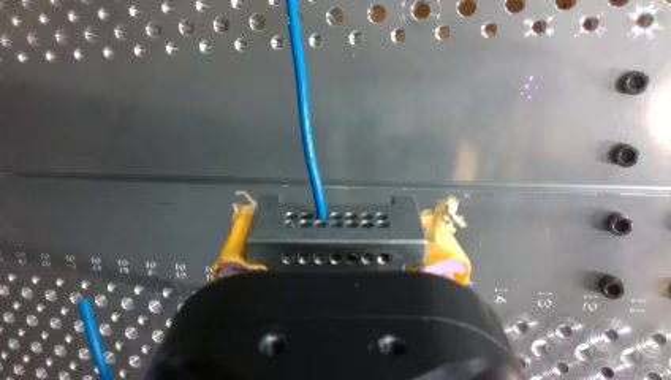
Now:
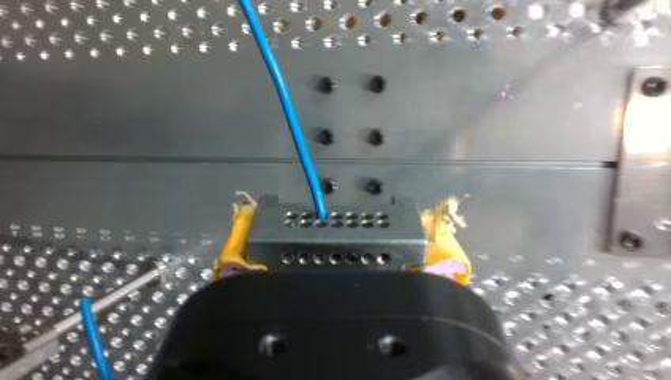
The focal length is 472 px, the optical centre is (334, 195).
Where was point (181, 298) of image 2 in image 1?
hidden
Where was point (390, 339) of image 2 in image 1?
on the gripper
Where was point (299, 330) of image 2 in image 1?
on the gripper
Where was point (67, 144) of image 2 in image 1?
[231, 163]
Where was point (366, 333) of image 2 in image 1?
on the gripper
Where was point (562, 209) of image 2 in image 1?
out of view
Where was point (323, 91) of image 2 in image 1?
[627, 91]
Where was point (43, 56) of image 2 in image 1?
[204, 47]
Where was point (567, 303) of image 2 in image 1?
out of view
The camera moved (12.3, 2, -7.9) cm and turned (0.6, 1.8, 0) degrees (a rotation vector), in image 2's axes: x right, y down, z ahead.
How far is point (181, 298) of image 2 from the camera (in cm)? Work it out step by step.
Match in image 1: hidden, so can't triangulate
Depth: about 33.9 cm
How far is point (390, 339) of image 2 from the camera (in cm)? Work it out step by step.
Match in image 1: it moves with the camera, so can't triangulate
Depth: about 7.3 cm
